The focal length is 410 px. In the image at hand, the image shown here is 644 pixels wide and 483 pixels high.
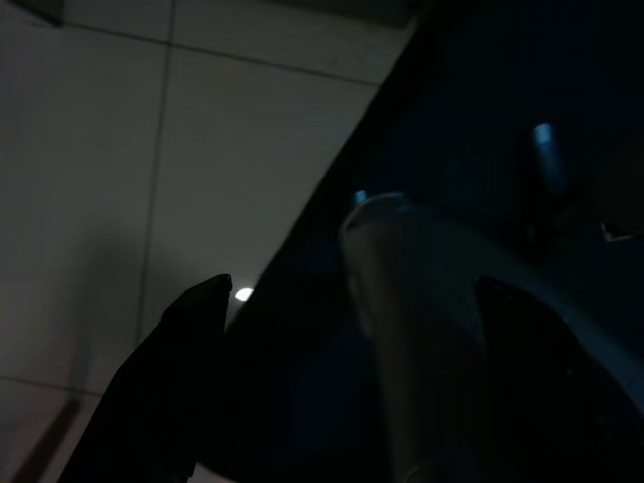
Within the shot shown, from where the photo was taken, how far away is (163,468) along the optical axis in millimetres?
69

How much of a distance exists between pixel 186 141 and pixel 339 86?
0.25 metres

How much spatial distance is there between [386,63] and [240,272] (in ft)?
1.27

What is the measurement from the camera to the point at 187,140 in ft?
2.04

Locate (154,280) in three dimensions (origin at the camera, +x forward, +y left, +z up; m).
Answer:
(0.677, 0.286, -0.066)

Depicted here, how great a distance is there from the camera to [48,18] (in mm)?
590

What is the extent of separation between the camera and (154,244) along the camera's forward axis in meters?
0.66

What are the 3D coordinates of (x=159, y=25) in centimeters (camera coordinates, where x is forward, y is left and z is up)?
(59.4, 24.5, 31.6)

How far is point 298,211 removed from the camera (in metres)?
0.63

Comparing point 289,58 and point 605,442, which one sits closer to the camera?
point 605,442

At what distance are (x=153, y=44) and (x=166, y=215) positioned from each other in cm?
25.6

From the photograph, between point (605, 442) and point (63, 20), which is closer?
point (605, 442)

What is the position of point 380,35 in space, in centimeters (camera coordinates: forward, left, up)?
(57.4, -7.7, 29.0)

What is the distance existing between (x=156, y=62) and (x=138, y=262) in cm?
31.4

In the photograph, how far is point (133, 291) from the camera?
2.254 feet

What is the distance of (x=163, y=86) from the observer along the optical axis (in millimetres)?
608

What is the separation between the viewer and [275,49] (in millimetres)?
589

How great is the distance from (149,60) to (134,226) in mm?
256

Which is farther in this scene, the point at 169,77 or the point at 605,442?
the point at 169,77

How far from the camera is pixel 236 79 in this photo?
602mm

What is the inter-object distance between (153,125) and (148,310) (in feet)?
1.01
